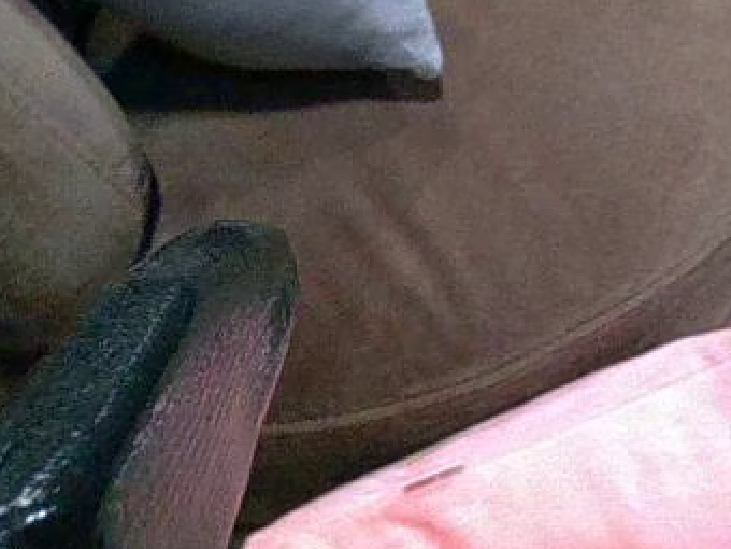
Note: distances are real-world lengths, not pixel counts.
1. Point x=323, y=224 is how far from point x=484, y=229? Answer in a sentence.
It's about 0.080 metres.
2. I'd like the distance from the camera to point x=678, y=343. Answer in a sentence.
It's 0.415 metres away.
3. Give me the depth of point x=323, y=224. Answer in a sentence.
The camera is 0.442 metres from point x=323, y=224.
